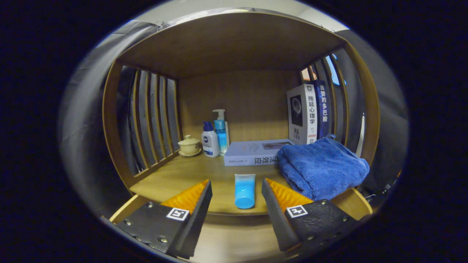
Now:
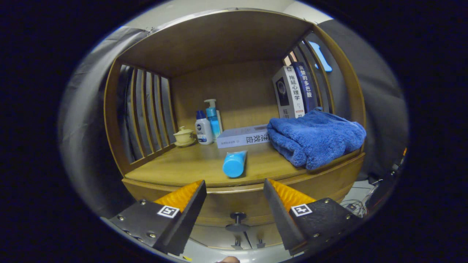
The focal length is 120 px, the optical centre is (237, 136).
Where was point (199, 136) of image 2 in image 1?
[205, 148]
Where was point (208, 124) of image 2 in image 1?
[216, 137]
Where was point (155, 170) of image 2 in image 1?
[160, 186]
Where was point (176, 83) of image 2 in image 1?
[183, 86]
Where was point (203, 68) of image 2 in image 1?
[214, 73]
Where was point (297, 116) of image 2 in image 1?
[308, 140]
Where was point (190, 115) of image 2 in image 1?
[197, 123]
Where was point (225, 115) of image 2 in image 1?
[233, 127]
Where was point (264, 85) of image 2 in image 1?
[277, 98]
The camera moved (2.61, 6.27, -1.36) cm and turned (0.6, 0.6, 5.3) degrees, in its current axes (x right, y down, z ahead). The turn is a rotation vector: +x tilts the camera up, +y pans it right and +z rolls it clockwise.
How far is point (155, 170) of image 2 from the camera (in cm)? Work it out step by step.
Match in image 1: (160, 186)
Lens distortion: too large to triangulate
Depth by eye ≈ 22.9 cm
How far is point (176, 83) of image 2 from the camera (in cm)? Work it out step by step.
Match in image 1: (183, 86)
Lens distortion: too large to triangulate
Depth by eye ≈ 46.8 cm
